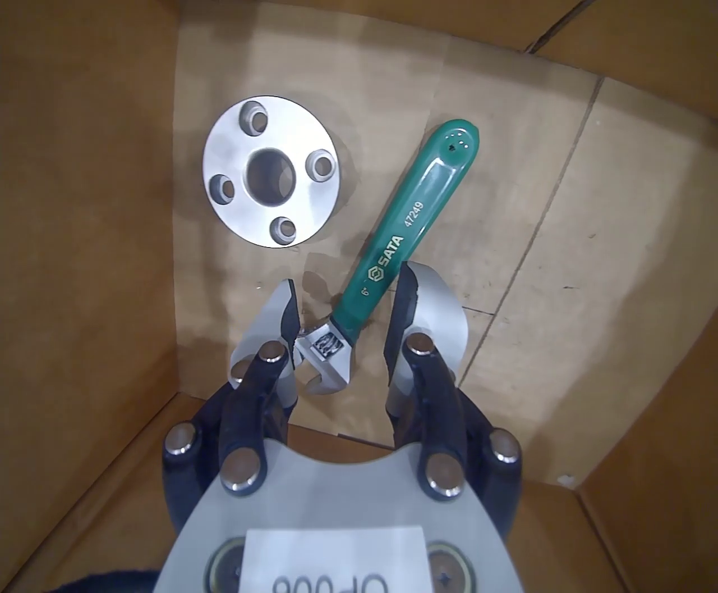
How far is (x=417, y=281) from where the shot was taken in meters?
0.098

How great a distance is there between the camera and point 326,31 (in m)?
0.104

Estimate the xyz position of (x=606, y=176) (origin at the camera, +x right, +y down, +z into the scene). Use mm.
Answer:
(112, -47, 110)

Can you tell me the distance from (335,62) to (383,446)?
0.216m

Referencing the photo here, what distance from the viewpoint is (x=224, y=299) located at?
153mm

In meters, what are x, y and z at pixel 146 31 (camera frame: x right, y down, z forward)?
(-0.083, -0.102, 0.098)

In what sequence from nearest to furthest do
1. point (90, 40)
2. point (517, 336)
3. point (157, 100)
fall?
point (90, 40) < point (157, 100) < point (517, 336)

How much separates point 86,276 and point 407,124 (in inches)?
5.81

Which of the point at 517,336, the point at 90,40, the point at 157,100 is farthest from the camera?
the point at 517,336

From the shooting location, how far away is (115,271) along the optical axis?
0.118 m

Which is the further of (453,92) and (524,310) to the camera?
(524,310)

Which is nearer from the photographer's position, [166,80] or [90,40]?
[90,40]

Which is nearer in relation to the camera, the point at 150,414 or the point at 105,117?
the point at 105,117

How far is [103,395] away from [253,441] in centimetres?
11.8

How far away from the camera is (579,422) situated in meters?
0.155

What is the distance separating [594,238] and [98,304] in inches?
8.93

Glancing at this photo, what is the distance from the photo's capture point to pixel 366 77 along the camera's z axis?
0.109m

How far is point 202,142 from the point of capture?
0.409 ft

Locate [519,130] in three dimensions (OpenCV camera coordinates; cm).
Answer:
(7.0, -6.4, 10.8)

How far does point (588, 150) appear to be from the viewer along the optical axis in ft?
0.352

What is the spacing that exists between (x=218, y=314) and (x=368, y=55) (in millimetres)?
149

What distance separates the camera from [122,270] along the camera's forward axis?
0.400 feet

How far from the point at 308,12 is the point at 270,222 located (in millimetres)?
85
